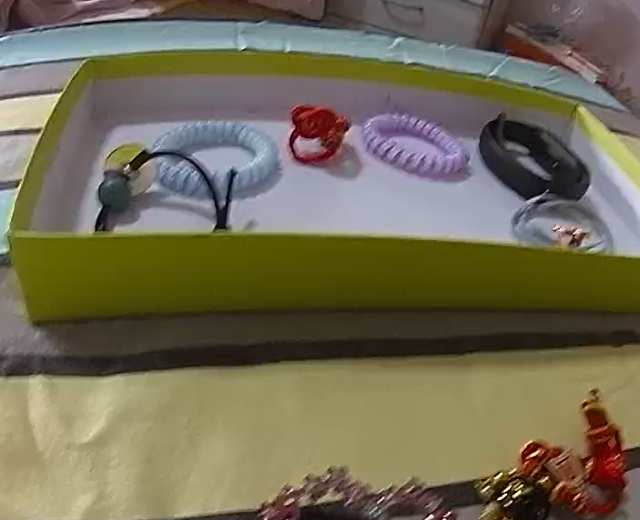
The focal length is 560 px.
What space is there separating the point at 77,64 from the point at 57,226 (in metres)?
0.19

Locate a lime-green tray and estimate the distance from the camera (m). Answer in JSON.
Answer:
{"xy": [350, 292], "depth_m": 0.178}

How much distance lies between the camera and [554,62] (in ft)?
4.49

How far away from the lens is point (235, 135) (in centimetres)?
25.1

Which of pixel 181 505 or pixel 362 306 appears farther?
pixel 362 306

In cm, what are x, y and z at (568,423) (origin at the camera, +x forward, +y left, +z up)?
(16.6, -8.3, -5.1)

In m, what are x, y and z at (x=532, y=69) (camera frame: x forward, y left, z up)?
(0.441, -0.177, 0.173)

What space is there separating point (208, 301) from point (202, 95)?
0.15 meters

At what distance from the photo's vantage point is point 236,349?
0.16 metres

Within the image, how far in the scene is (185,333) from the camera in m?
0.17

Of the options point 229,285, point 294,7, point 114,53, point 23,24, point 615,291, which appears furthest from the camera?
point 294,7

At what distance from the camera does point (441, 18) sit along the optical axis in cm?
122.3

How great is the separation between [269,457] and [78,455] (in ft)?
0.17

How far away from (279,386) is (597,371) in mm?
119

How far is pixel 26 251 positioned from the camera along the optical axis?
0.14 meters

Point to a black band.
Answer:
[532, 155]

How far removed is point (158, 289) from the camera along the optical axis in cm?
16.2

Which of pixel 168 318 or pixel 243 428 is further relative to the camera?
pixel 168 318

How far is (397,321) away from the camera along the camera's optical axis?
0.18m
